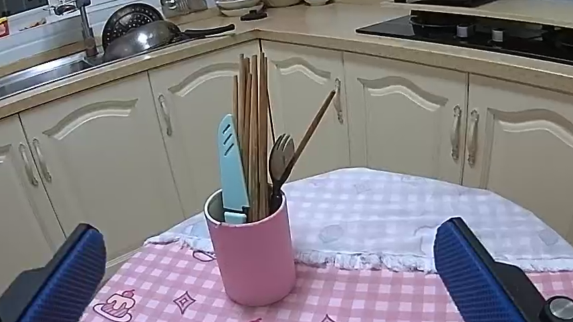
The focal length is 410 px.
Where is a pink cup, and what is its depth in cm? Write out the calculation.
Pixel: (254, 255)
Edges: (215, 252), (290, 242)
Span in the image = sqrt((290 - 215)**2 + (252 - 242)**2) = 76 px
Physical span ~ 7.5 cm
Depth = focal length * physical span / span in the image = 410 * 7.5 / 76 = 40.5 cm
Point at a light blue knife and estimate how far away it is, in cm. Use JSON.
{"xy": [235, 195], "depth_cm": 41.8}
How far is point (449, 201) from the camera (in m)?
0.506
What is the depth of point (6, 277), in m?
1.072
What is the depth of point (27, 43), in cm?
149.8
